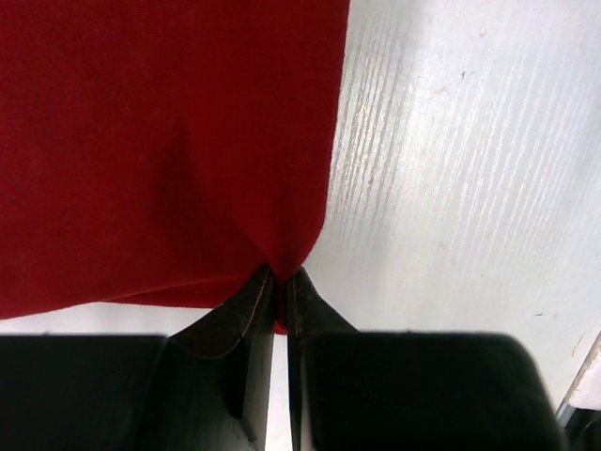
Input: whether pixel 589,195 is farther from the viewer than pixel 195,195
Output: Yes.
Input: How far is pixel 355,282 from me, looking through this camera?
Output: 17 centimetres.
Input: Say the depth of pixel 219,58.
Output: 12 centimetres.
Input: Please report the distance between the lens and pixel 287,262.
Output: 15 centimetres.
Input: So how far away from us is pixel 359,85 in this picture?
Output: 14 centimetres.
Input: Looking at this photo, what's the depth of pixel 553,178?
Output: 16 centimetres.
